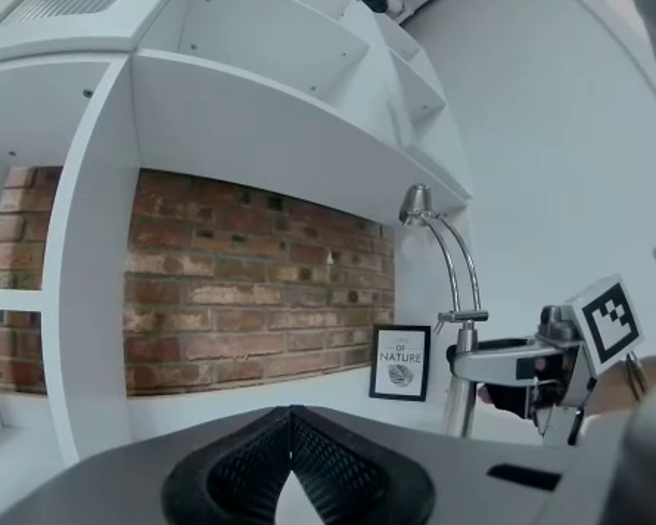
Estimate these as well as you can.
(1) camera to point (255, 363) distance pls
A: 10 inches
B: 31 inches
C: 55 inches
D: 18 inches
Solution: D: 18 inches
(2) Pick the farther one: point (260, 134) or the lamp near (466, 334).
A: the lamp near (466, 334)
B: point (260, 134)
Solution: B: point (260, 134)
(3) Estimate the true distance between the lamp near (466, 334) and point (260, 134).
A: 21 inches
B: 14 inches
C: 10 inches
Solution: B: 14 inches
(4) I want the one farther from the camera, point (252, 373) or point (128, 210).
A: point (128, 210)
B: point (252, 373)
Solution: B: point (252, 373)
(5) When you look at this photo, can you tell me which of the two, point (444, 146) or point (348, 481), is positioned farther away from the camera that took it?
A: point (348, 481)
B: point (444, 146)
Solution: B: point (444, 146)
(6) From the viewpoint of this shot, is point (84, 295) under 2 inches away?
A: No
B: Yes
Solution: A: No
